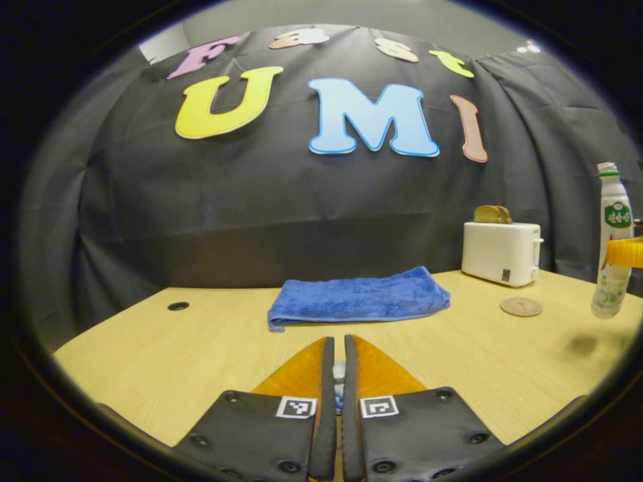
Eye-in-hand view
the wooden table at (173, 355) camera range = 9 inches
viewer distance to the spot at (221, 171) = 20 inches
the spot at (219, 209) z-depth = 21 inches
distance camera to the spot at (435, 326) = 12 inches
farther target (the teapot lid at (340, 371), the folded blue cloth at (357, 299)) = The folded blue cloth
